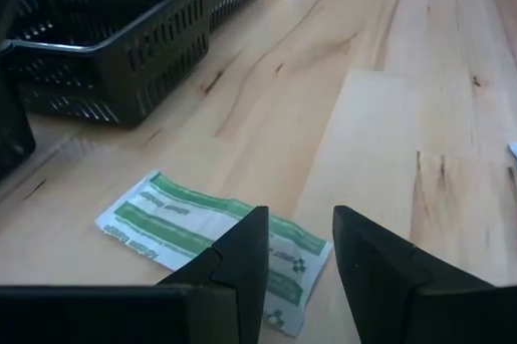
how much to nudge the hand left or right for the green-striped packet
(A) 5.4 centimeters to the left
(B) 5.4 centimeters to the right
A
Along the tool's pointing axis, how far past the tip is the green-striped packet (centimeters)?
2.0 centimeters.
